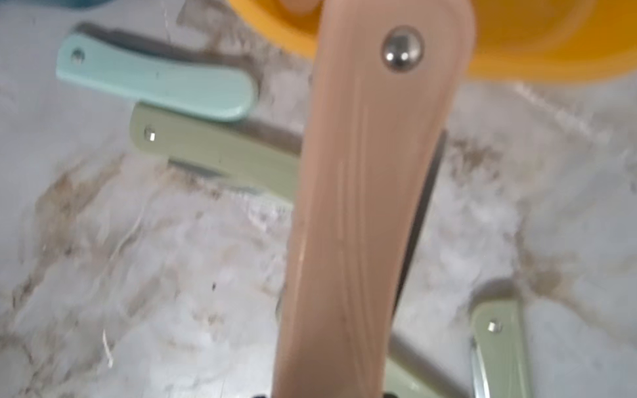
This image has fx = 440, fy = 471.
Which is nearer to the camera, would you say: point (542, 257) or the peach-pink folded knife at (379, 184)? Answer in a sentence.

I'd say the peach-pink folded knife at (379, 184).

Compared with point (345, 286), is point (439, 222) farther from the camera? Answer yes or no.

yes

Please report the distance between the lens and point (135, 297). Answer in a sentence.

Point (135, 297) sits about 8.9 inches away.

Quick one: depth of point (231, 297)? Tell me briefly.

About 8.7 inches from the camera.

